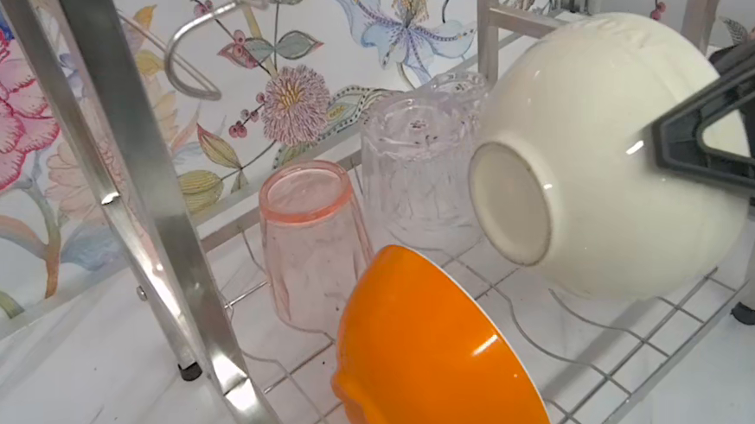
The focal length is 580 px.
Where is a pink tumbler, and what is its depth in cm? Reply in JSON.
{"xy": [314, 246], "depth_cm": 33.2}
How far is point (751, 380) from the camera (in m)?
0.353
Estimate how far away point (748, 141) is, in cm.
21.0
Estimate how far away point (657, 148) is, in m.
0.193
